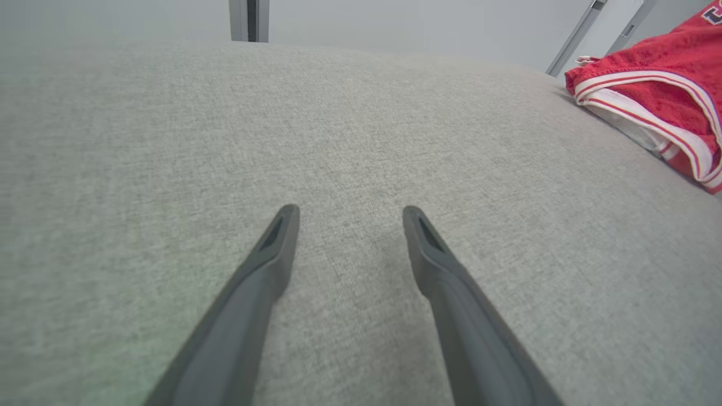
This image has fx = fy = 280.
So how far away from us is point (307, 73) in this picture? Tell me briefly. Point (307, 73) lies at roughly 20.6 cm from the camera.
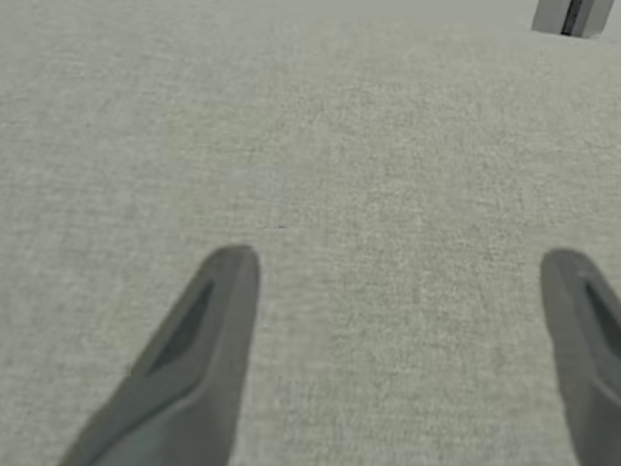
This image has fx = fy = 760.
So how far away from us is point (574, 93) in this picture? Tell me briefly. Point (574, 93) lies at roughly 31.3 cm from the camera.
